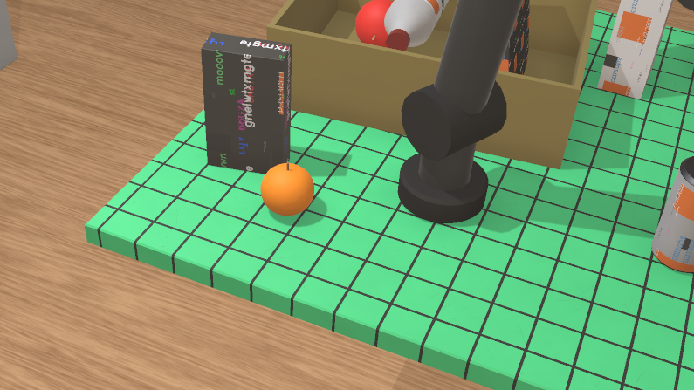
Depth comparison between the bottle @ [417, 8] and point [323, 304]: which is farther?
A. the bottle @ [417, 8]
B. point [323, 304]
A
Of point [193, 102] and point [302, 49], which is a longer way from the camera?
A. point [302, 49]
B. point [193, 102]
B
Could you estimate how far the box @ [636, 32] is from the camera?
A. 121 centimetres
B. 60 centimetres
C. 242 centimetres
A
